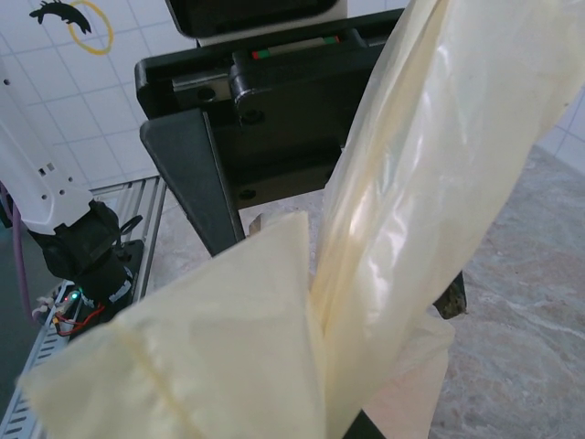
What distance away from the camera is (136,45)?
2.007 feet

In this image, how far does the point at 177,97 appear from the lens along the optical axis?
0.392 feet

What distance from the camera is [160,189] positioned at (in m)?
0.727

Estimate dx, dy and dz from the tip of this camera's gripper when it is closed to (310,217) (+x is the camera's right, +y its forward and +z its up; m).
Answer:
(0.022, 0.501, 0.039)

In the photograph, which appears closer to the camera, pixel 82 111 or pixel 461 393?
pixel 461 393

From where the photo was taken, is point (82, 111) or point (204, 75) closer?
point (204, 75)

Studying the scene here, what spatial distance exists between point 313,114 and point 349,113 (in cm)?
1.4

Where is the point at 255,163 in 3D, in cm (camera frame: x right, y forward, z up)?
(-1.6, 14.1, 2.2)

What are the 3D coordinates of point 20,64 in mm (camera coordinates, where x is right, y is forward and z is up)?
(-465, 598, 263)

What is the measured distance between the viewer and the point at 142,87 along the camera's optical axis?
0.115 meters

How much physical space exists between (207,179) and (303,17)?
0.206 ft

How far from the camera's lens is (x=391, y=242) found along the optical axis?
8.6 centimetres

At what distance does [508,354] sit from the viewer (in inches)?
14.76

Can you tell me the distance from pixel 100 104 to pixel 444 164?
72.6 centimetres

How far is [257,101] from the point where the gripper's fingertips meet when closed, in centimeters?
7.6

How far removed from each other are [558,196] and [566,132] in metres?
0.156

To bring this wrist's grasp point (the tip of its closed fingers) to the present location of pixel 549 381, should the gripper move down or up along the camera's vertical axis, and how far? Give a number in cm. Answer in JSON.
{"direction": "down", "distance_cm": 12.5}

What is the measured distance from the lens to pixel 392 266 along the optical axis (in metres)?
0.084

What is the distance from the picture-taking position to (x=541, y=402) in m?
0.335

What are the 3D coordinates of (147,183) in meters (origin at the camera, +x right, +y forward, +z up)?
(-0.314, 0.754, 0.077)

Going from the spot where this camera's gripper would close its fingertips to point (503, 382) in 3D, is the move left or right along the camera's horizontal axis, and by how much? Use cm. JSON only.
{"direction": "right", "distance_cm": 20.5}

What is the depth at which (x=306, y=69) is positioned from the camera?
0.373 ft

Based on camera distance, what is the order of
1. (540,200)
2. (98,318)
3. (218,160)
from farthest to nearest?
(540,200), (98,318), (218,160)

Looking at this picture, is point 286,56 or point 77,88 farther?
point 77,88

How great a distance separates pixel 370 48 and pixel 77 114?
2.327 feet

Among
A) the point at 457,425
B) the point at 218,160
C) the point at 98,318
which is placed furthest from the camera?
the point at 98,318
